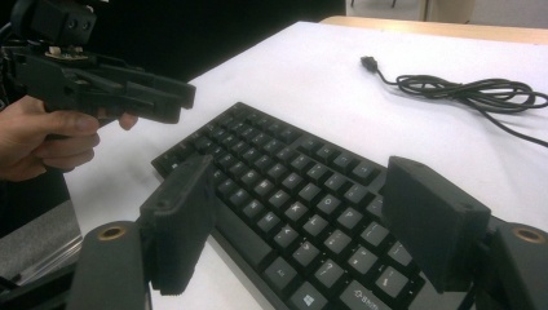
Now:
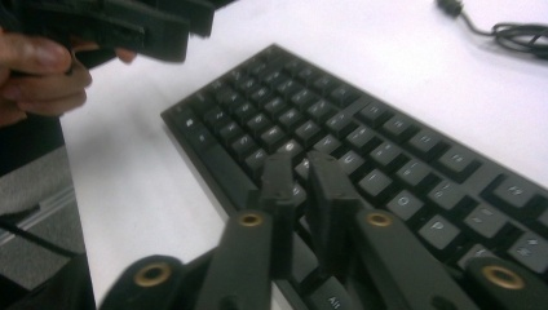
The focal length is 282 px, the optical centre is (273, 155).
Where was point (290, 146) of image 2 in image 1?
[250, 174]
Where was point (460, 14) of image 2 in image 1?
[377, 71]
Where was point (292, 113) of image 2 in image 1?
[252, 150]
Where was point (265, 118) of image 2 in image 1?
[232, 156]
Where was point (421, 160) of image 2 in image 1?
[341, 173]
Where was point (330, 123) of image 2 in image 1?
[279, 155]
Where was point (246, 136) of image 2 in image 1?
[218, 171]
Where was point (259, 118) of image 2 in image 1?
[228, 157]
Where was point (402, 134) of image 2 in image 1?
[329, 157]
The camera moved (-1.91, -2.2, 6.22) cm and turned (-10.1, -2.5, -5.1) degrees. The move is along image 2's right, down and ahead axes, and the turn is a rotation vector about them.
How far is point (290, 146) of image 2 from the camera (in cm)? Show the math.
In image 1: (250, 174)
Lens distortion: small
Corrected for the turn = (250, 174) rotated by (10.1, 2.5, 5.1) degrees = (263, 123)
Shift in x = 263 − 290 = -27 px
Pixels from centre = 263 − 273 = -10 px
Depth = (focal length × move right − pixels from centre × move ahead) / shift = (282 × (-1.91) − (-10) × 6.22) / (-27) = (-538.62 − (-62.2)) / (-27) = -476.42 / (-27) = 17.6 cm
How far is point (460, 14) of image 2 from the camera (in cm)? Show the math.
In image 1: (377, 71)
Lens distortion: small
Corrected for the turn = (377, 71) rotated by (10.1, 2.5, 5.1) degrees = (409, 22)
Shift in x = 409 − 460 = -51 px
Pixels from centre = 409 − 273 = 136 px
Depth = (focal length × move right − pixels from centre × move ahead) / shift = (282 × (-1.91) − 136 × 6.22) / (-51) = (-538.62 − 845.92) / (-51) = -1384.54 / (-51) = 27.1 cm
